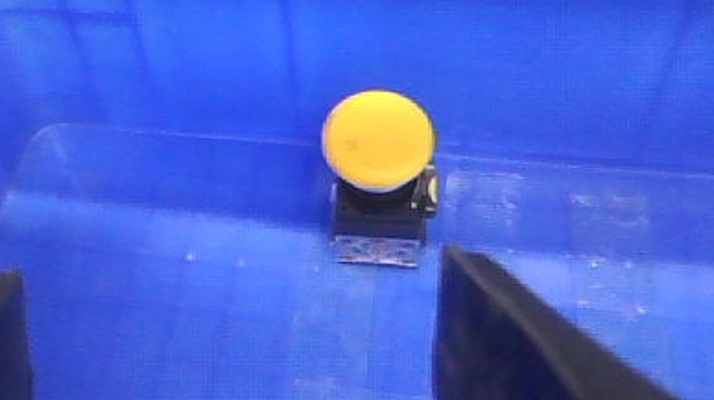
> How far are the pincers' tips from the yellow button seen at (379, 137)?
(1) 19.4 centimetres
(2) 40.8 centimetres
(1) 19.4 centimetres
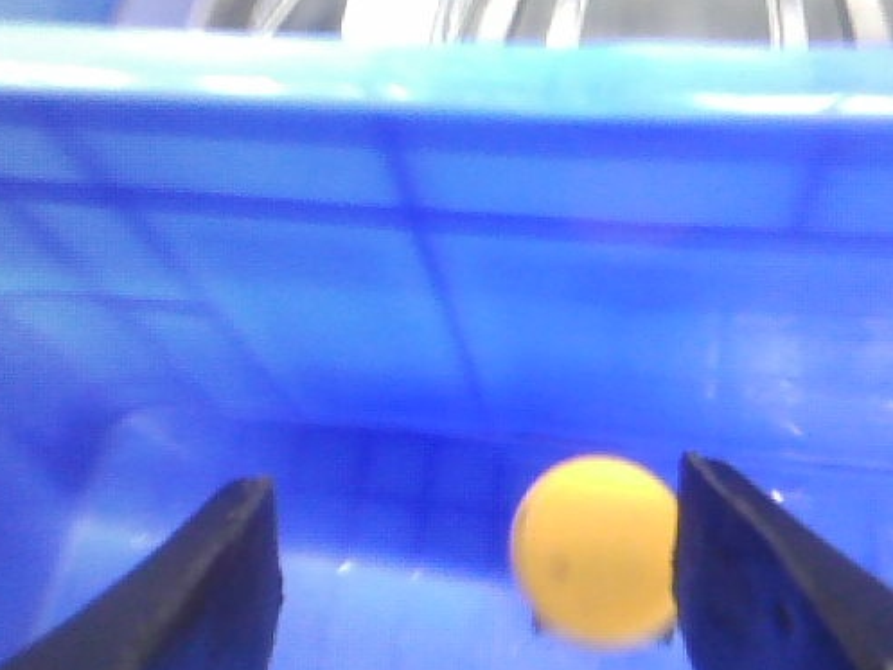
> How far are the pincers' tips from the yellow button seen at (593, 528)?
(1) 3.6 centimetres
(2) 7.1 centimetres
(2) 7.1 centimetres
